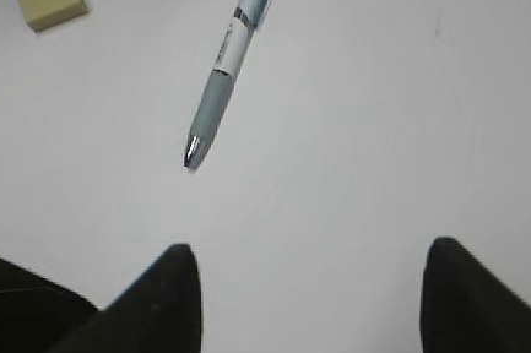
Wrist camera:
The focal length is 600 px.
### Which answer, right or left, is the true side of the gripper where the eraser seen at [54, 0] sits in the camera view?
left

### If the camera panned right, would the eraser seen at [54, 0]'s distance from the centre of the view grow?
yes

